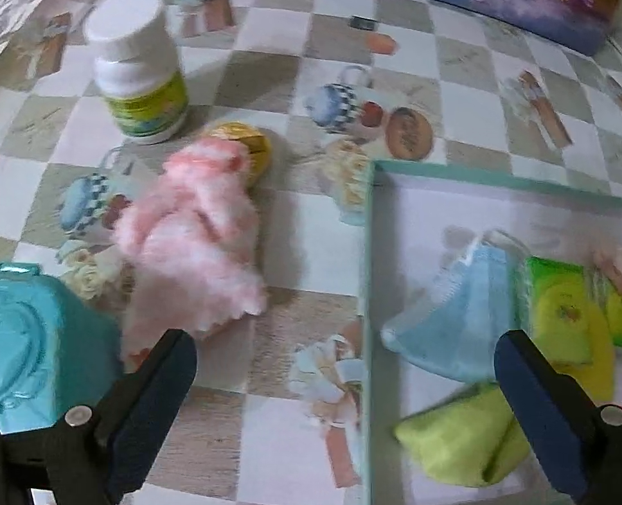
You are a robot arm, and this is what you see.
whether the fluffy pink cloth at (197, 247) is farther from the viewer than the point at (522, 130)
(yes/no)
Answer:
No.
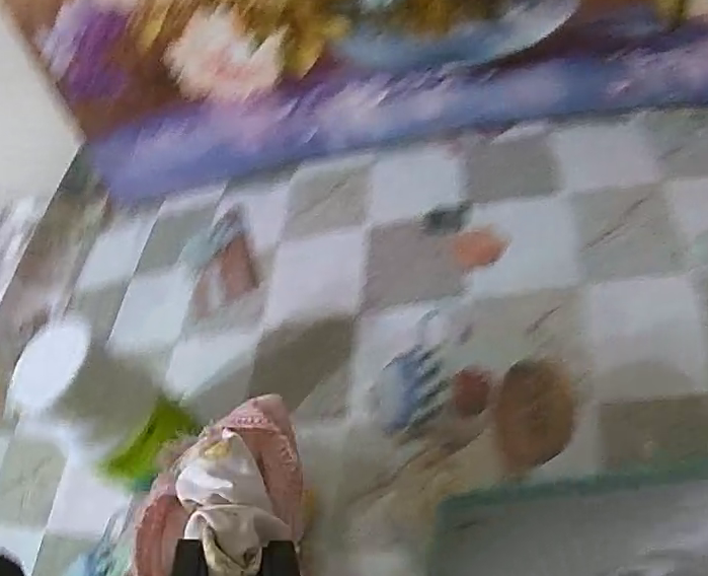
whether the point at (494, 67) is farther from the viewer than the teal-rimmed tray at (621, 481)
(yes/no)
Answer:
Yes.
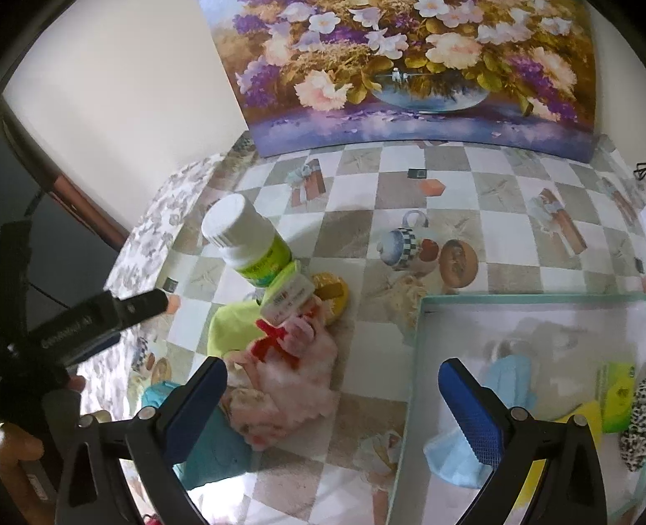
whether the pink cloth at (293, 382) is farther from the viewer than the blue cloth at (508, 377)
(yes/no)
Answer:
Yes.
